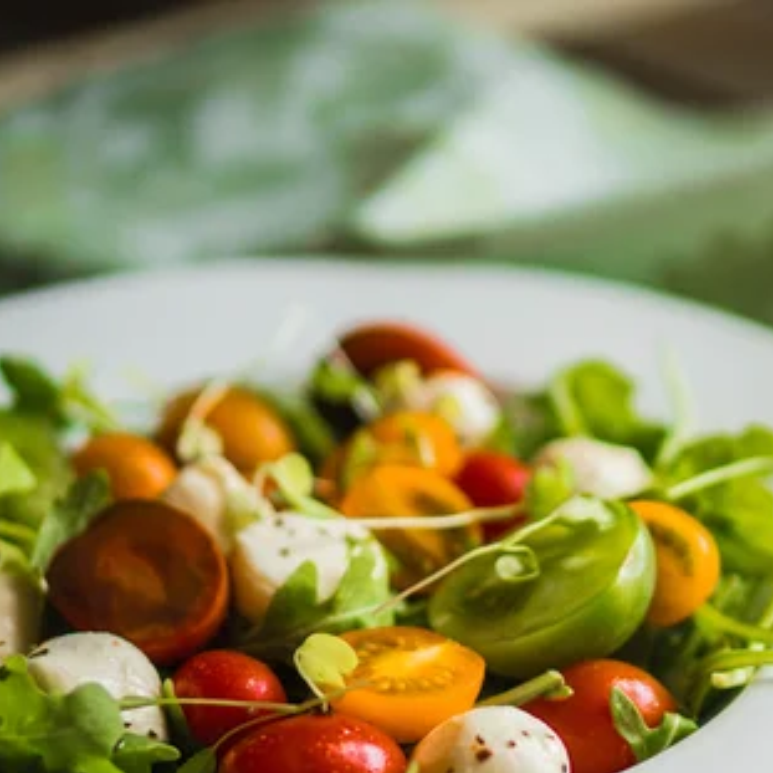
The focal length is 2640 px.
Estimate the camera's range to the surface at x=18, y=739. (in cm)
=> 45.2 centimeters
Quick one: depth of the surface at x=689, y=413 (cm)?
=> 60.5 centimeters
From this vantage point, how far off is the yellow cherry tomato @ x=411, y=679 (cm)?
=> 48.3 centimeters
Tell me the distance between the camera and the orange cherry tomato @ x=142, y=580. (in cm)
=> 50.0 centimeters
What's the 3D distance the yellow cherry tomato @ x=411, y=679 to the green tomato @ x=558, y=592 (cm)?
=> 3.4 centimeters
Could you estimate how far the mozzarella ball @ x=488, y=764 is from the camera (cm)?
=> 45.4 centimeters
